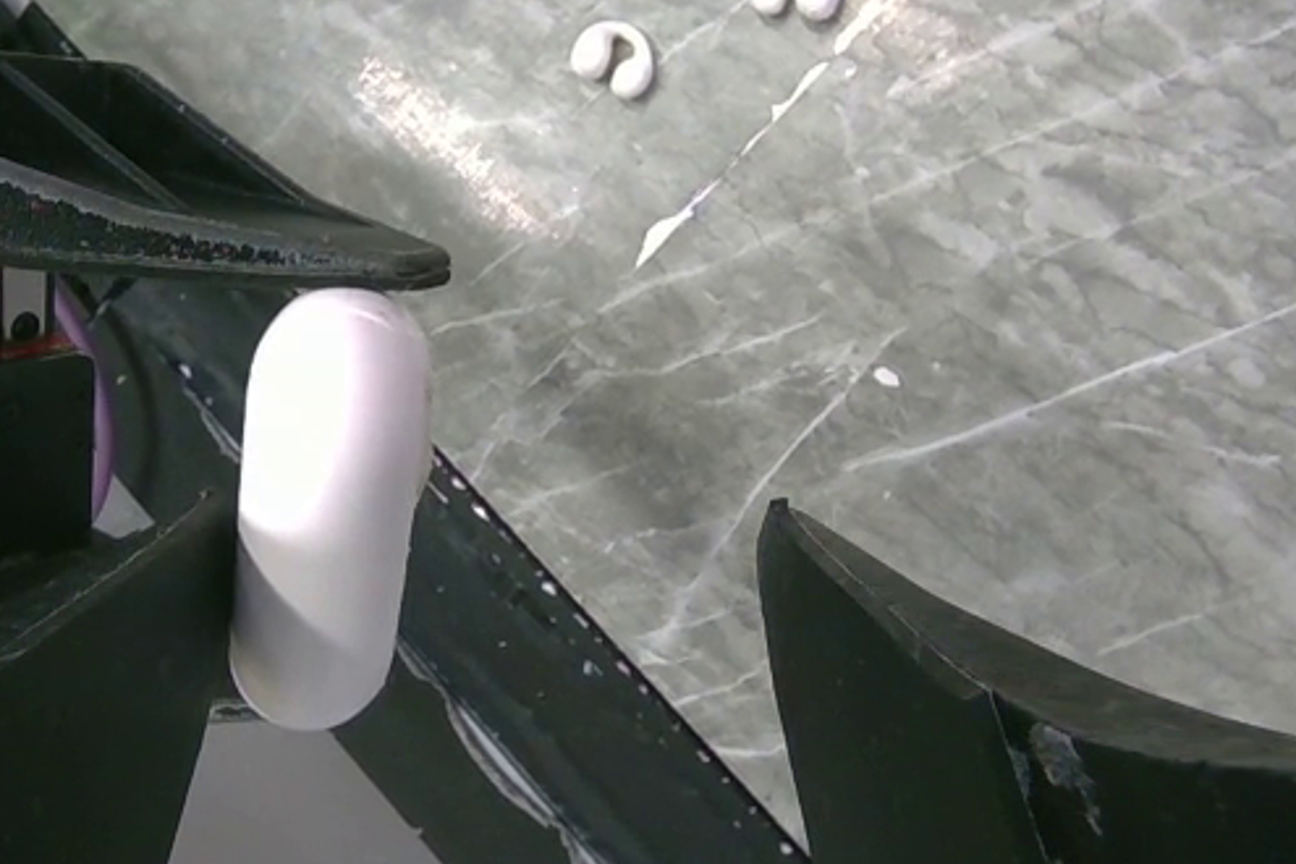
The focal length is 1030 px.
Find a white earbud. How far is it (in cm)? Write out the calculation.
Position in the image: (595, 51)
Opposite edges: (580, 37), (652, 75)
Size in the image = sqrt((652 - 580)^2 + (75 - 37)^2) = 81 px
Actual size: about 2.8 cm
Depth = focal length * actual size / size in the image = 1030 * 2.8 / 81 = 35.6 cm
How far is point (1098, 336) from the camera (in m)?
0.306
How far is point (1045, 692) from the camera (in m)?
0.081
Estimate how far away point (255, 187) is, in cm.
16.8
